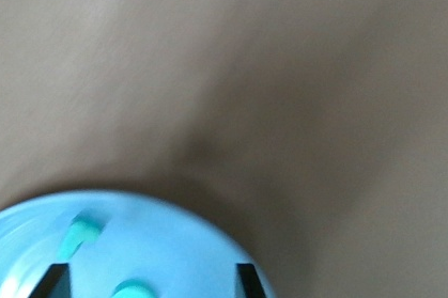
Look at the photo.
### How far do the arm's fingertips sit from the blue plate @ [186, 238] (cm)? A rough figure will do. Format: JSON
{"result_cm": 6}

